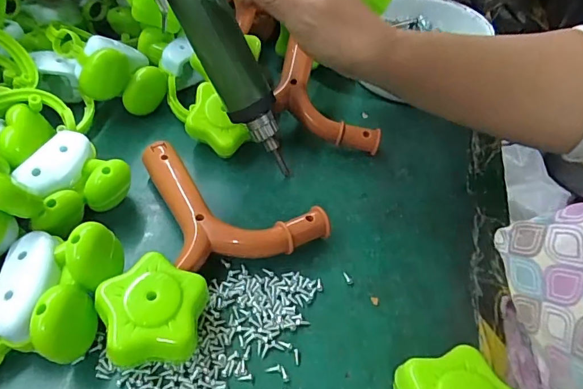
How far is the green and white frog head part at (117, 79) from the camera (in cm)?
42.9
